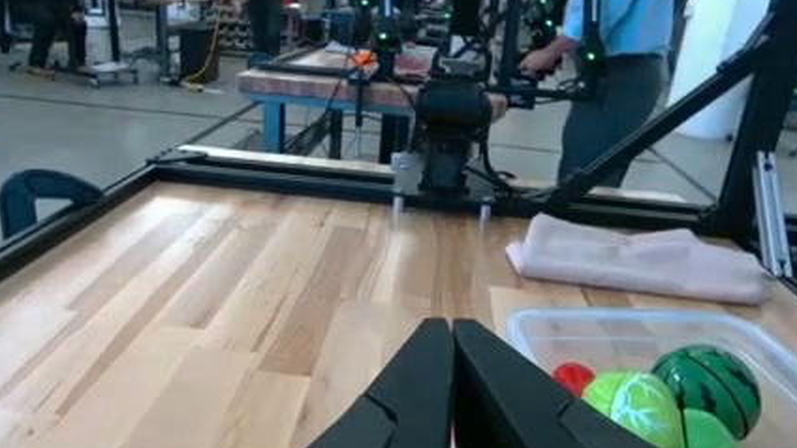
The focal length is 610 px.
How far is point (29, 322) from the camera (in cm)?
43.5
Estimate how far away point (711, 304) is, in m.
0.586
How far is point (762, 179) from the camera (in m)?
0.718
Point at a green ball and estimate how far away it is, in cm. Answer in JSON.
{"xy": [628, 396], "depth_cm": 31.4}
